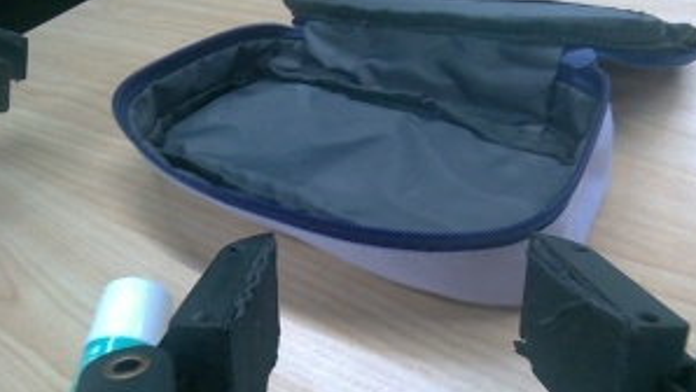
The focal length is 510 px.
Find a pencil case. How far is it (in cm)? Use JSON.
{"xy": [388, 124], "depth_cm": 25.0}
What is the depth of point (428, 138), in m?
0.239
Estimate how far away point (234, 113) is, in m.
0.276
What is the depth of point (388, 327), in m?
0.180
